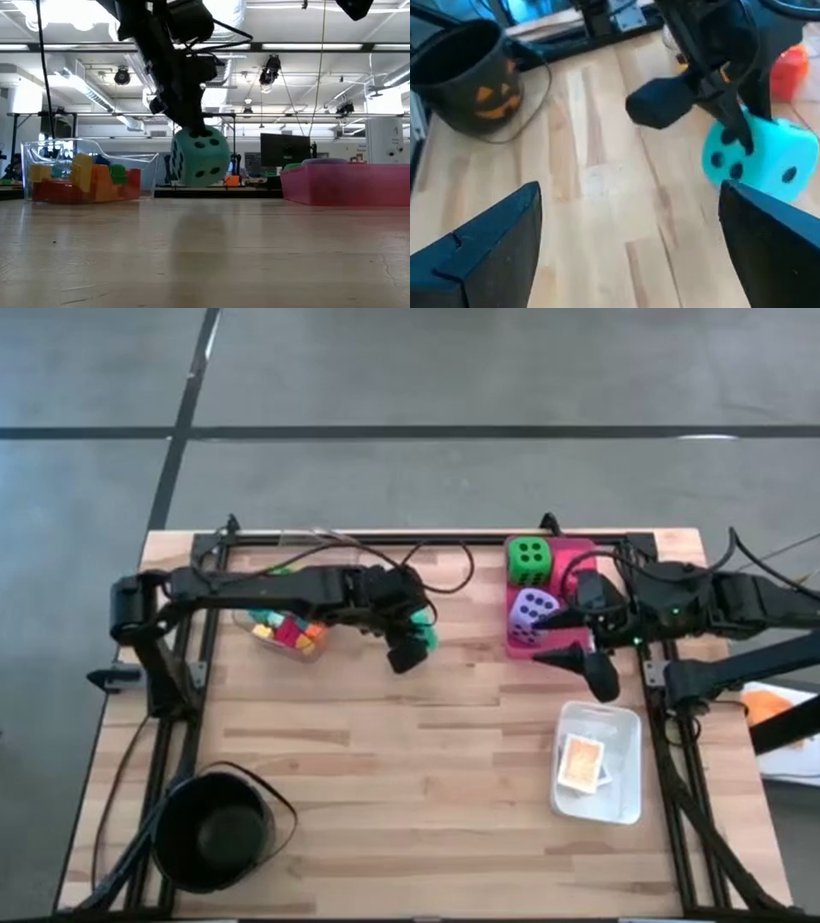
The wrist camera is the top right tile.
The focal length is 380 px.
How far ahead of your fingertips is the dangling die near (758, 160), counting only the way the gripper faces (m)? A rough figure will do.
0.22 meters

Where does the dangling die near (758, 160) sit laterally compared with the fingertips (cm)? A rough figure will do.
right: 13 centimeters

